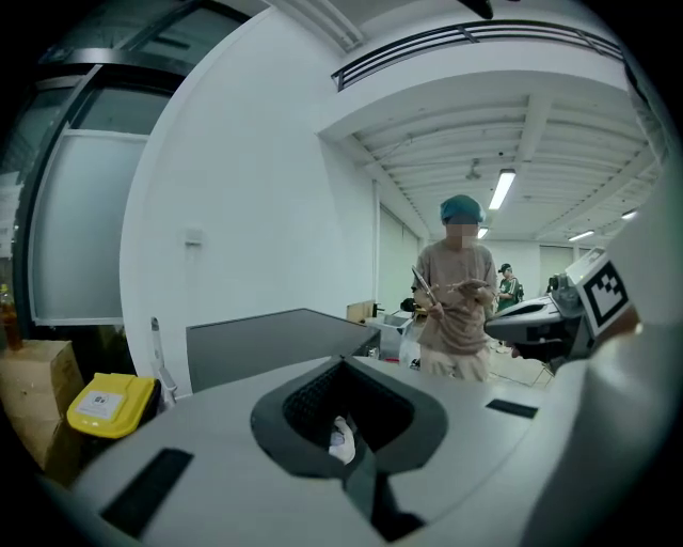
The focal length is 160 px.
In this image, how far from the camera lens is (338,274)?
158.5cm

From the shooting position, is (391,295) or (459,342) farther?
(391,295)

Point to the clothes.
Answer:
(339,436)

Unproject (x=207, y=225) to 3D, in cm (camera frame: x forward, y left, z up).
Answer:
(70.2, 71.3, 26.7)

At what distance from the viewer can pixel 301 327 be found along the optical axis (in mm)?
604

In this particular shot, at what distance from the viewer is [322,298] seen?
1.420 metres

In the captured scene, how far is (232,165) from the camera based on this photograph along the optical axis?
0.749 meters

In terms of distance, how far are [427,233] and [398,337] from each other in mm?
4398

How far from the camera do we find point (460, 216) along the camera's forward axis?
0.668 metres

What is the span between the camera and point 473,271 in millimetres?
720

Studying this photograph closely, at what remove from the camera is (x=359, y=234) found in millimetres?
1851

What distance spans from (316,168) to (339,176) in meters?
0.336

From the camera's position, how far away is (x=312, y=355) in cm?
39.8

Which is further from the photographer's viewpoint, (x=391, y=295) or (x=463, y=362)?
(x=391, y=295)

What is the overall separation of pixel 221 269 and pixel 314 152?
49.18 inches

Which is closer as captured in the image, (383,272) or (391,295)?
(383,272)

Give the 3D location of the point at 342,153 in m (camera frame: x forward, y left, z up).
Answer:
(1.541, -0.016, 1.359)

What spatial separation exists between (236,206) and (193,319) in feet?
2.223
